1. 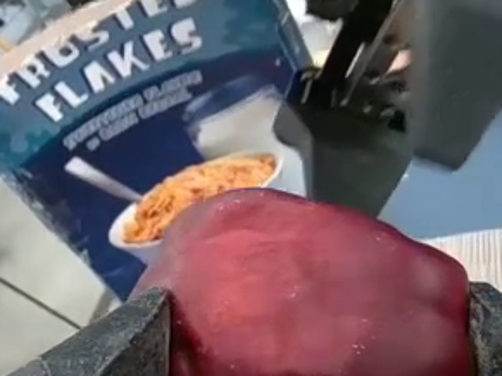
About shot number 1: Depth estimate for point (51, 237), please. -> 2491mm
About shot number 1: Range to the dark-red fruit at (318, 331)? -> 94mm
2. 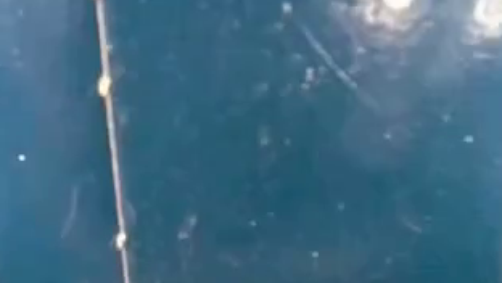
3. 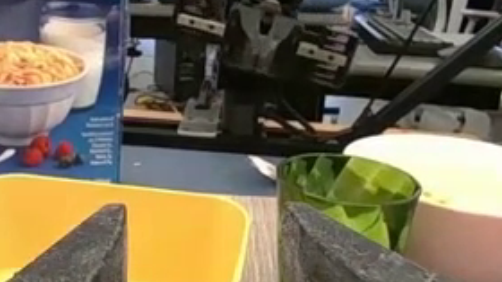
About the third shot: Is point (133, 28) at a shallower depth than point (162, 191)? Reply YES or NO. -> NO
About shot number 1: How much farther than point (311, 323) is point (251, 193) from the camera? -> 22mm
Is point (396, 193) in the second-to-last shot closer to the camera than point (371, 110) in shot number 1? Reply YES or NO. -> YES
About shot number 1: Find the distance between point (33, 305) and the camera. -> 2178mm
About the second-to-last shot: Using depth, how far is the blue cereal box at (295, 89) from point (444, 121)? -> 15mm
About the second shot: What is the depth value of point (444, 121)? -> 54mm
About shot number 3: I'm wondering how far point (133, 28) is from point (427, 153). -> 682mm
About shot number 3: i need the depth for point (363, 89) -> 1069mm
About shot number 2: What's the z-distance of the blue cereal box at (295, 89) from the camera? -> 51mm
